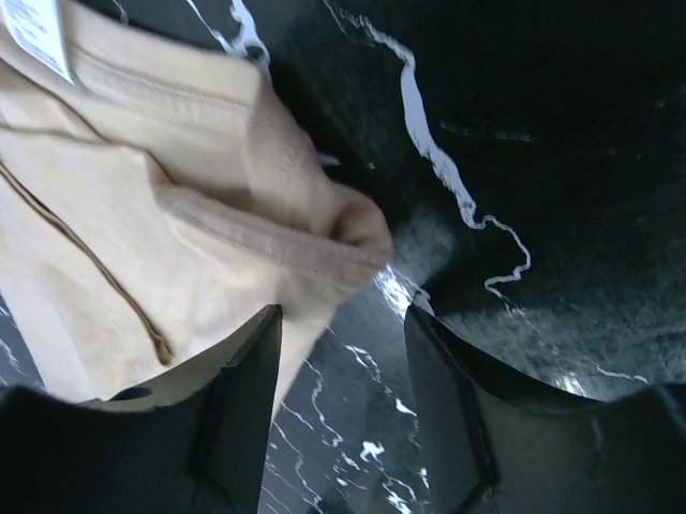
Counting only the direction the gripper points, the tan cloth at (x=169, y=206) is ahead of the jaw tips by 0.029 metres.
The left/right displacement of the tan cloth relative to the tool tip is 0.061 metres left.
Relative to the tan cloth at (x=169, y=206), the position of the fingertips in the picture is lower.
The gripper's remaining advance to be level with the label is 0.070 metres.
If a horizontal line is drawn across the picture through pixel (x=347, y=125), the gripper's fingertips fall below it.
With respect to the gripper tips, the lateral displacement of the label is 0.103 metres left.
